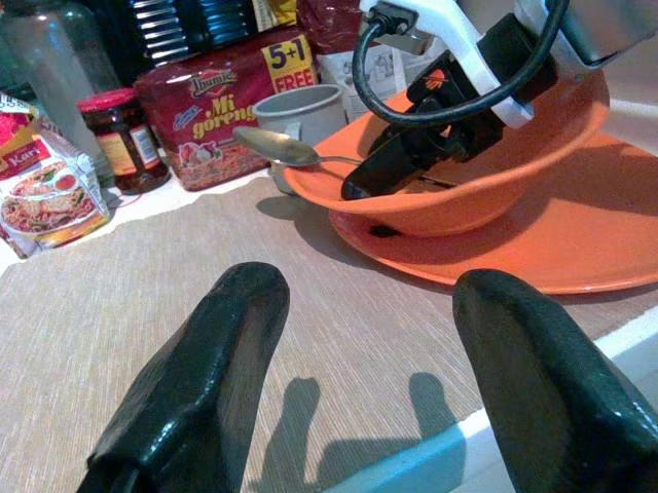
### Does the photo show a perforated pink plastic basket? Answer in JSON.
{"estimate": false}

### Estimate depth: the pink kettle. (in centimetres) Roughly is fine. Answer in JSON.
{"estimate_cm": null}

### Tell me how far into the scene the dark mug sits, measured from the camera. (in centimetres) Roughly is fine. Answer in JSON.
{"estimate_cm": null}

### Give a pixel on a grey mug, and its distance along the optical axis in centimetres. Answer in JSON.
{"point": [303, 110], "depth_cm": 34}

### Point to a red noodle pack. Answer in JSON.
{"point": [221, 108]}

